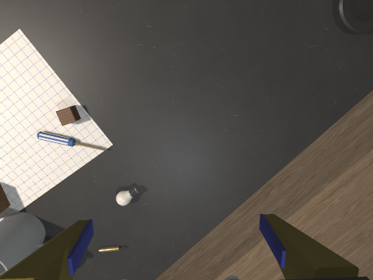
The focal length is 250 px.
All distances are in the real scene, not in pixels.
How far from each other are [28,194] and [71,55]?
26.5 cm

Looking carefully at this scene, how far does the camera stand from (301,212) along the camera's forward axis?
48.08 inches

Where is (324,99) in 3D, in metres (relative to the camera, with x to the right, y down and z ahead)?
(0.240, -0.069, 0.446)

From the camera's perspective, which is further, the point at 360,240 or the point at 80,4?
the point at 360,240

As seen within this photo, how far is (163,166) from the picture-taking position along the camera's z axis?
1.501 ft

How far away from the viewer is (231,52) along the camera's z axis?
0.416 m

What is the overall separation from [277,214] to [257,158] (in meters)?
0.871

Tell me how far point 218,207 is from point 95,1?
408mm

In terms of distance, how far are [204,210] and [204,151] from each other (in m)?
0.118

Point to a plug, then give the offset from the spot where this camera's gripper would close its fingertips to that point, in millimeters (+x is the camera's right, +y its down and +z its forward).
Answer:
[111,249], offset (-140, 166, 349)

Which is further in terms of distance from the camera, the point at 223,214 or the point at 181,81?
the point at 223,214

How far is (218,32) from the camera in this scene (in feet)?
1.334

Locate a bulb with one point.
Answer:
[126, 196]

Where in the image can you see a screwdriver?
(61, 140)

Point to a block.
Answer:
(68,115)

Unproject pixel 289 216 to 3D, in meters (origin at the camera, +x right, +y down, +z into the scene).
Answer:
(0.493, 0.367, 1.222)

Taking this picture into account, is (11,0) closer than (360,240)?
Yes

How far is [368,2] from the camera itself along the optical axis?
354mm

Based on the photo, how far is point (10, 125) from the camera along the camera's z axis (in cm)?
42.2

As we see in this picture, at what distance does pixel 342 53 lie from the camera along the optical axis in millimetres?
428

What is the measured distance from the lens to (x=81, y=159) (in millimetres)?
444

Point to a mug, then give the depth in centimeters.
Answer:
[1,247], 37.7 centimeters
